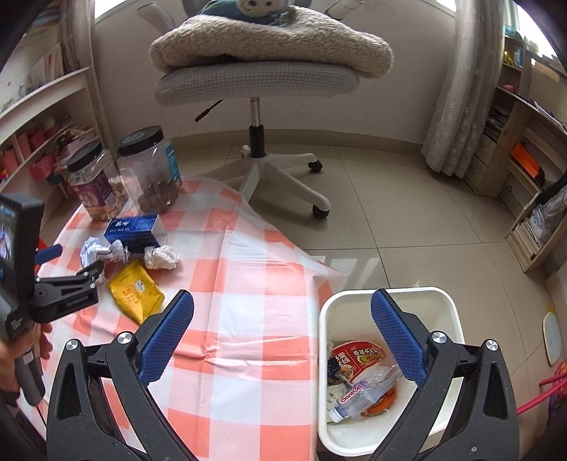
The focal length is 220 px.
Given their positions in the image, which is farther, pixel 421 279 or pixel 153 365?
pixel 421 279

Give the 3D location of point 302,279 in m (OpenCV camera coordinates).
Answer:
(0.027, 0.067, 0.302)

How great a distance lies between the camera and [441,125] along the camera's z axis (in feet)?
2.735

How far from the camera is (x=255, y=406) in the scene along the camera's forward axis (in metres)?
0.181

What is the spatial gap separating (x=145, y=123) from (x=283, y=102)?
83.0 cm

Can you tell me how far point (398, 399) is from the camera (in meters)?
0.314

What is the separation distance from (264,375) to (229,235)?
0.708ft

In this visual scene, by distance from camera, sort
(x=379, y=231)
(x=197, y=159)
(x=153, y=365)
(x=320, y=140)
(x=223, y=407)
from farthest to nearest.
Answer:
(x=320, y=140)
(x=197, y=159)
(x=379, y=231)
(x=223, y=407)
(x=153, y=365)

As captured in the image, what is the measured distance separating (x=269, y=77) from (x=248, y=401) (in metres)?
0.496

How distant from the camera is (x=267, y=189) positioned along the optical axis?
2.839 ft

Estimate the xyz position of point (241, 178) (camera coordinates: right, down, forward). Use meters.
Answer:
(-0.147, -0.188, 0.745)

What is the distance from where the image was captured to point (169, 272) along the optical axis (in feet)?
0.983

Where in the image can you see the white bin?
(361, 436)

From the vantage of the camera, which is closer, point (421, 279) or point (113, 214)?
point (113, 214)

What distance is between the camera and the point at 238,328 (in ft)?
0.809

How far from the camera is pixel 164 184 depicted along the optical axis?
368 millimetres

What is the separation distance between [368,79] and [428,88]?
40.5cm

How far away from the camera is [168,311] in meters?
0.085
